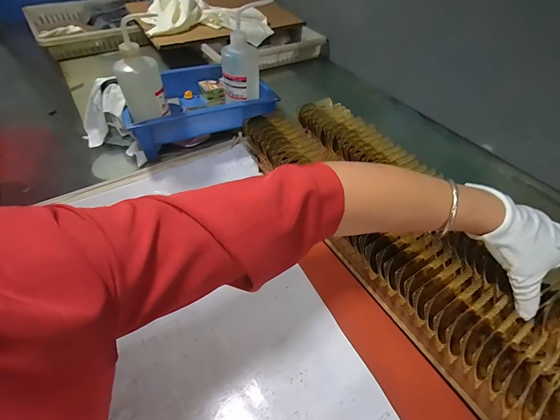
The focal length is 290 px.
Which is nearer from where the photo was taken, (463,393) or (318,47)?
(463,393)

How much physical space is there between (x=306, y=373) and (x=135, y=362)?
0.202m

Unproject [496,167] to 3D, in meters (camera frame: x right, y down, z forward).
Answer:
(0.489, -0.096, 0.654)

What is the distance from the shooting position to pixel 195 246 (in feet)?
0.592

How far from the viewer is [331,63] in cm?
96.1

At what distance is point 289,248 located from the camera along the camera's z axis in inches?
9.17

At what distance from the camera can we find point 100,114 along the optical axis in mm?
612

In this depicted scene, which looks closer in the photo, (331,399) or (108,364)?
(108,364)

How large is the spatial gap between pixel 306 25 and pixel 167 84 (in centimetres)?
62.7

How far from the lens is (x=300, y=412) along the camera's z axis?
0.319 m

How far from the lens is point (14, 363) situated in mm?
115

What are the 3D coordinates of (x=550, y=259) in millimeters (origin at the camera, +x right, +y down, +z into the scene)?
(268, 49, 288)

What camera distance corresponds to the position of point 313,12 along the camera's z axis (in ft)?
3.290

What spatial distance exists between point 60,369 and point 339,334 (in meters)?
0.316

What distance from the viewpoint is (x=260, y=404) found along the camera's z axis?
0.320m

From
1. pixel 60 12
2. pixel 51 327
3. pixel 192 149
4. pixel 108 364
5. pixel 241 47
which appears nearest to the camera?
pixel 51 327

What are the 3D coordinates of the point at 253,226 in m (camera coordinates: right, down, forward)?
(-0.018, 0.011, 0.201)

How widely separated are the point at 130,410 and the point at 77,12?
161.0cm

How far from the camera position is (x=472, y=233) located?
0.304m

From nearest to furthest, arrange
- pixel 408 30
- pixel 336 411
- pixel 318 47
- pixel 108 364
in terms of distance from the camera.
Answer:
pixel 108 364
pixel 336 411
pixel 408 30
pixel 318 47

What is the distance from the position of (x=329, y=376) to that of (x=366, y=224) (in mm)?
198

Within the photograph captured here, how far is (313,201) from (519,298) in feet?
0.841

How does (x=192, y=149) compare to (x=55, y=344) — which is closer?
(x=55, y=344)
